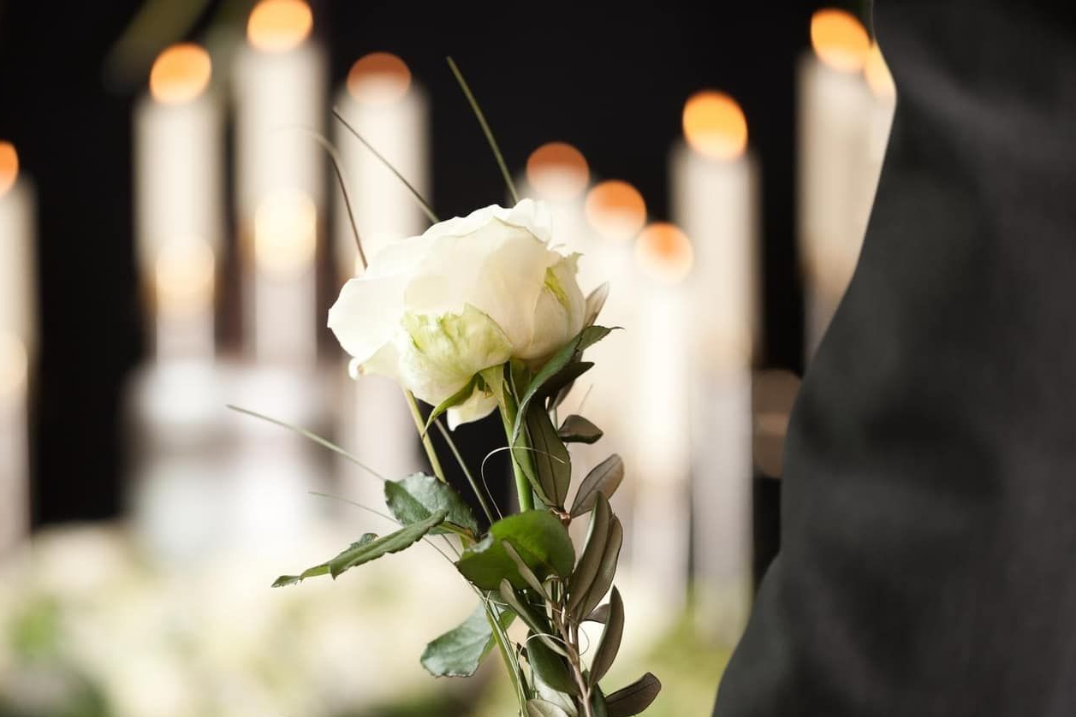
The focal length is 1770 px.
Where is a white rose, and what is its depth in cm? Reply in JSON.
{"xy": [462, 307], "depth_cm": 52.5}
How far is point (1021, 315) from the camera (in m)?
0.502
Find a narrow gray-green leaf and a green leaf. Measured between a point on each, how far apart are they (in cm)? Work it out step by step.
Narrow gray-green leaf: pixel (590, 556), depth: about 53.9 cm
Green leaf: pixel (368, 550), depth: about 52.3 cm
Difference in the image plane: about 6.7 cm
Depth difference = 53.9 - 52.3 = 1.6 cm
Straight-line distance = sqrt(difference in the image plane^2 + depth difference^2) = sqrt(6.7^2 + 1.6^2) = 6.9 cm
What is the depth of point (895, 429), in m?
0.511
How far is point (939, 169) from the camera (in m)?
0.504
